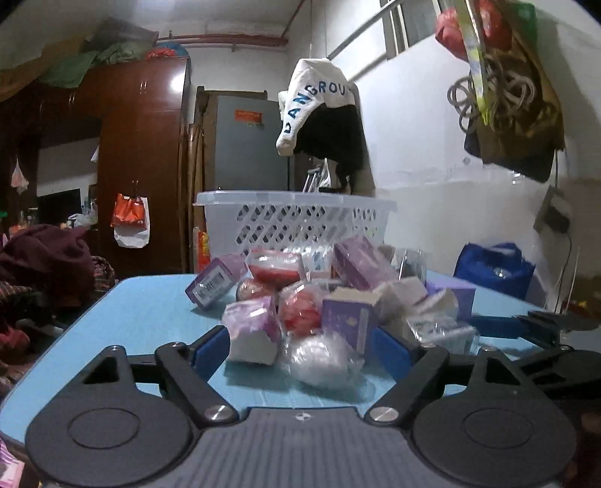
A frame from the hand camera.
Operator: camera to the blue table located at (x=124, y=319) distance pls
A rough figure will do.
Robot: 25 cm, roughly.
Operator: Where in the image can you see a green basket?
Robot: No green basket in view, so I can't say.
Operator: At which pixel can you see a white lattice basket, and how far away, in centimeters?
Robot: (x=297, y=222), 35 cm
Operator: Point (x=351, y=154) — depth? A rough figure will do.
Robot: It's roughly 140 cm from the lens.
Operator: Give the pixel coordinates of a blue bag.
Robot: (x=496, y=267)
